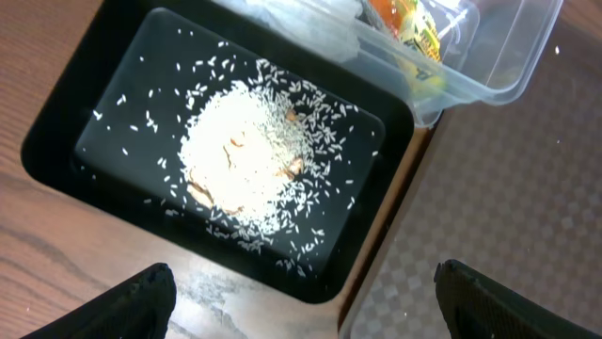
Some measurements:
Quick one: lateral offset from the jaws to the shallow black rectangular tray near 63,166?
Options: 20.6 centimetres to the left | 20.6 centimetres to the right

20.6 centimetres to the left

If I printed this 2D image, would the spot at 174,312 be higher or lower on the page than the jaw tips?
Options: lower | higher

lower

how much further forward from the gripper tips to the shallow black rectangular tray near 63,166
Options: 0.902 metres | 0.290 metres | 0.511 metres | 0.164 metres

0.164 metres

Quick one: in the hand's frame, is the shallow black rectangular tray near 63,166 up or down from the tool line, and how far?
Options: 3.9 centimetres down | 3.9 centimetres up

3.9 centimetres down

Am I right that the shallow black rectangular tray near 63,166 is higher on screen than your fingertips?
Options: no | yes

yes

